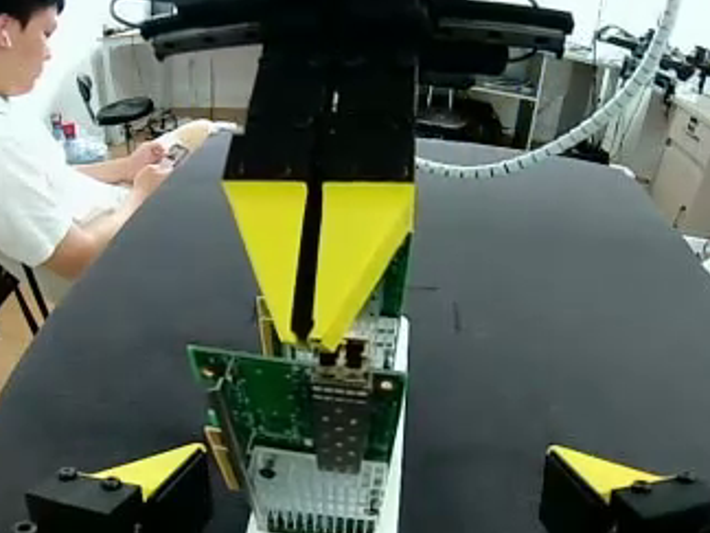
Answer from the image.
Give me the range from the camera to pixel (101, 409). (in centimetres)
roughly 27.4 centimetres

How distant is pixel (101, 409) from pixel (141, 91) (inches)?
roughly 121.4 inches

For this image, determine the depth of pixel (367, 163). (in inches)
roughly 4.3 inches

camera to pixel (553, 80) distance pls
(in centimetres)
roughly 249.8 centimetres

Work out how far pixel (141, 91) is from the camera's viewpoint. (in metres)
roughly 2.756 metres

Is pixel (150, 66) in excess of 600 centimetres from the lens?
no

